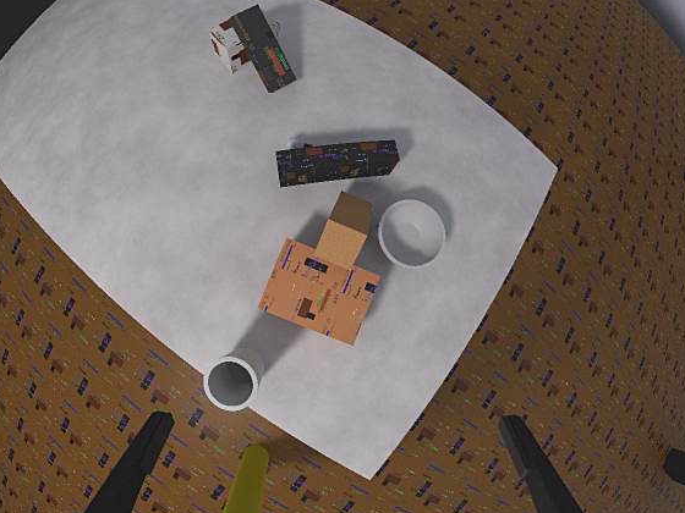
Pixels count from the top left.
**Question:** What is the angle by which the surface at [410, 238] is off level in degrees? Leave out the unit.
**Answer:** 0

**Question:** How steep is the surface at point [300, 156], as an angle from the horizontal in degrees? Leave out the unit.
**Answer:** 0

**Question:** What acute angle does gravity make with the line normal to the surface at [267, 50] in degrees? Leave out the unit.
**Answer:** 41

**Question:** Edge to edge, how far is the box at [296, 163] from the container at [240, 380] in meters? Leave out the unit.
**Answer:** 0.21

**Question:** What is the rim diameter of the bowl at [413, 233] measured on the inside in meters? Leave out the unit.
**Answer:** 0.08

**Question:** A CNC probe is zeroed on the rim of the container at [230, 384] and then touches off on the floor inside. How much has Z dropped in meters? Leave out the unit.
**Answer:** 0.09

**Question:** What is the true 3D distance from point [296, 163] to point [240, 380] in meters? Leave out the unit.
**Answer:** 0.28

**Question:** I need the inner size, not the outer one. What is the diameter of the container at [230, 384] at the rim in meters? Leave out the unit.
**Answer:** 0.05

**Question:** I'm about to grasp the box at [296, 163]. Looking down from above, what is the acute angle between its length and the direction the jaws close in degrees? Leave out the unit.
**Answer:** 10

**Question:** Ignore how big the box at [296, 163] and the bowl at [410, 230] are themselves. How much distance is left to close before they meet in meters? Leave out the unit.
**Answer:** 0.05

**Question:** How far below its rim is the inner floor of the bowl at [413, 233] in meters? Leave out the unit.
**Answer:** 0.03

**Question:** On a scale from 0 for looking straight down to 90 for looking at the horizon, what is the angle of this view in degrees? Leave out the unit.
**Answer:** 11

